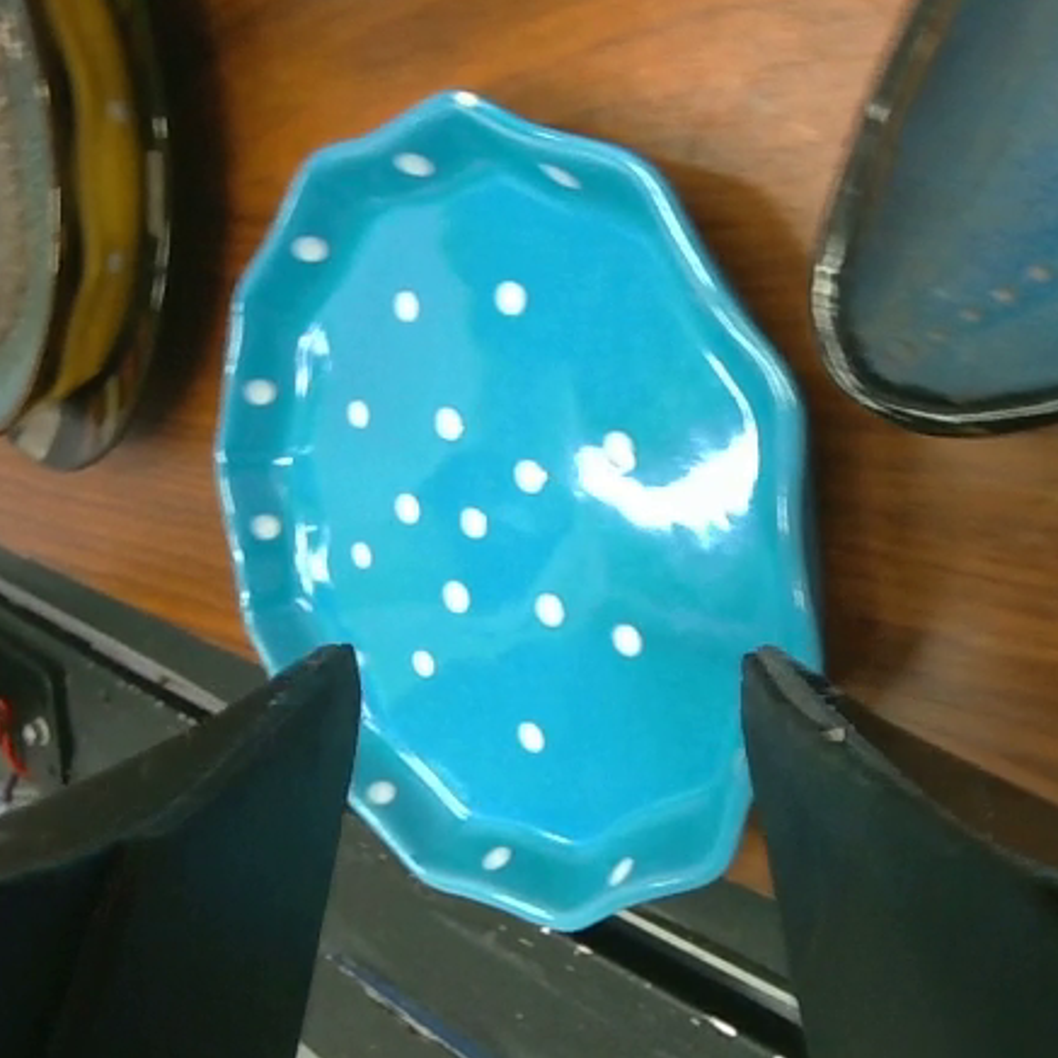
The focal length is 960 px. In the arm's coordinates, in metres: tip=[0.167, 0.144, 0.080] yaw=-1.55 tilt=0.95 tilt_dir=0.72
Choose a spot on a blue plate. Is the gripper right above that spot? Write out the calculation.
Blue plate: pixel (512, 444)
Where the gripper would land: (743, 593)
Offset right in the image ≈ -0.065 m
Offset up in the image ≈ 0.026 m
Image right, in the arm's axes = (cos(yaw), sin(yaw)) = (cos(-1.55), sin(-1.55)) = (0.021, -1.000)
Image up, in the arm's axes = (-sin(yaw), cos(yaw)) = (1.000, 0.021)
Move = offset right * image right + offset up * image up = -0.065 * (0.021, -1.000) + 0.026 * (1.000, 0.021) = (0.025, 0.066) m
Goal = tip + move = (0.167, 0.144) + (0.025, 0.066) = (0.192, 0.210) m
Distance to move = sqrt(0.025^2 + 0.066^2) = 0.071 m
Lined up (within 0.02 m)? 0.071 >= 0.02, so no
